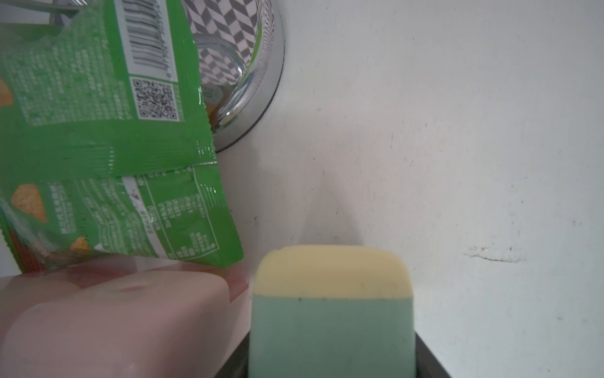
| the spot at pixel <327, 48> z-depth (mm) | 162 |
| depth reading for the spot at pixel <340, 310> (mm) | 64 |
| depth to the spot at pixel <299, 62> (mm) | 161 |
| the spot at pixel <250, 192> camera depth (mm) | 156 |
| estimated depth of the spot at pixel <427, 308> (mm) | 146 |
| the spot at pixel <366, 60> range from camera (mm) | 160 |
| range to the spot at pixel <249, 173> (mm) | 157 |
